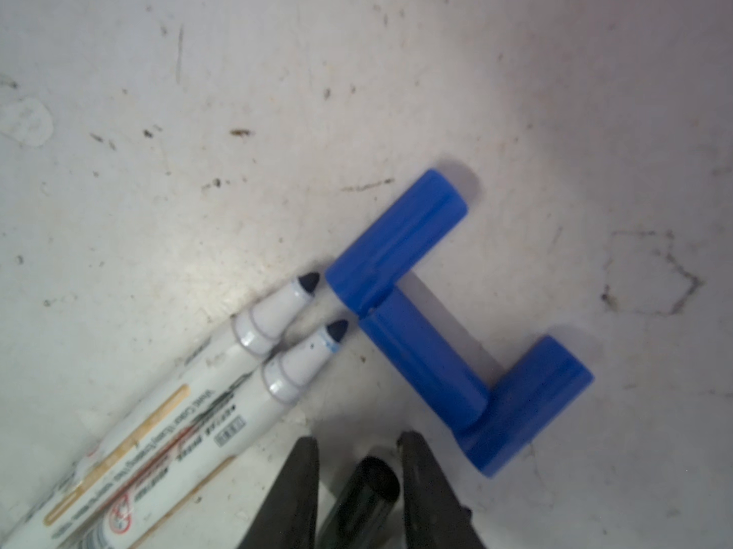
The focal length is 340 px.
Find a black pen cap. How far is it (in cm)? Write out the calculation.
Pixel: (363, 495)
Endpoints: (334, 507), (378, 531)
Apparent size = √((378 - 334)² + (531 - 507)²) = 50 px
Real size ≈ 1.3 cm
Distance from the camera = focal length · real size / apparent size = 340 · 1.3 / 50 = 8.8 cm
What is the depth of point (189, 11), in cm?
8.2
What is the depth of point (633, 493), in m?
0.094
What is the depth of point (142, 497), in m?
0.089
